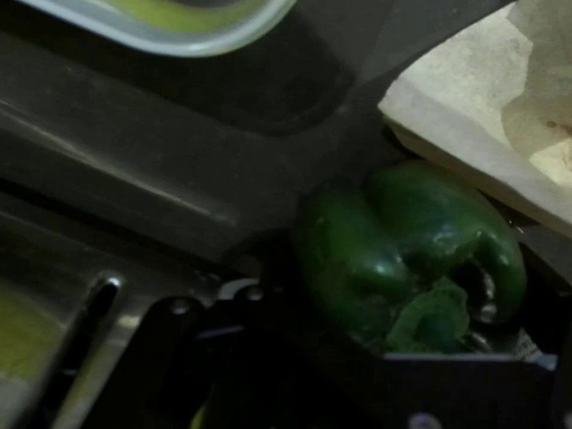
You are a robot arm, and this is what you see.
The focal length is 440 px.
Depth comparison between point x=520, y=184 and point x=267, y=231: which is farther?
=> point x=267, y=231
Does the green pepper near x=406, y=249 lie farther from the camera than point x=195, y=144? (yes/no)
=> no
How far away does point x=136, y=180 sit from the point where this was shot? In centimetres, please.
=> approximately 19.6 centimeters
Which object, point x=440, y=371 or point x=230, y=113, has more distance to the camera?
=> point x=230, y=113
the depth at point x=197, y=32? In centimetres, please.
=> approximately 11.0 centimeters
